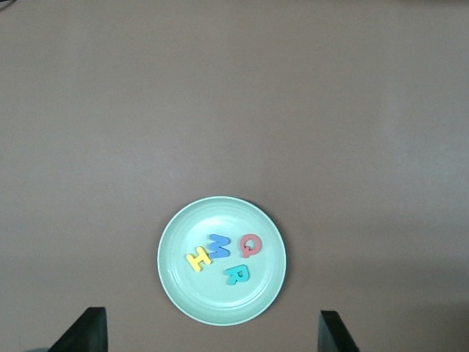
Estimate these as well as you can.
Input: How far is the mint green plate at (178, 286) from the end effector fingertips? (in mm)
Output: 425 millimetres
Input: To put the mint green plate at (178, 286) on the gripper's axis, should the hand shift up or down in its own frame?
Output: down
